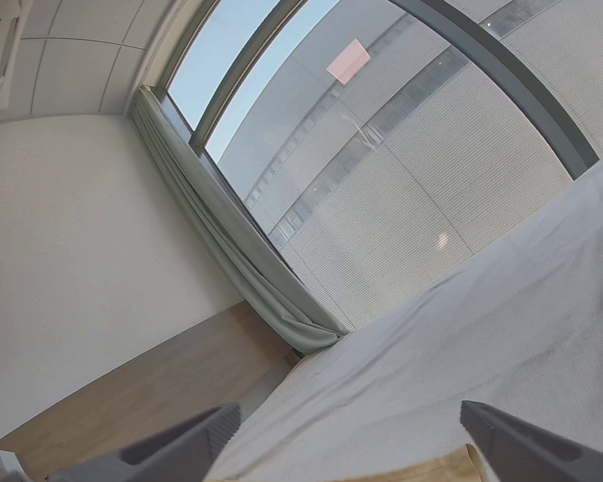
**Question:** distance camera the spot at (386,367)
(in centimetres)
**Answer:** 44.4 centimetres.

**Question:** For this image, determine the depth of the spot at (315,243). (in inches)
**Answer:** 48.9 inches.

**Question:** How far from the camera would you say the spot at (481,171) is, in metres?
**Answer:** 0.776 metres.

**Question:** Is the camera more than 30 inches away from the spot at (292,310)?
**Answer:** Yes.

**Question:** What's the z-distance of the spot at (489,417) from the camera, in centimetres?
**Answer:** 5.2 centimetres.

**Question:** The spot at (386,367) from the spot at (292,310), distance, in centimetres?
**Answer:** 79.0 centimetres.

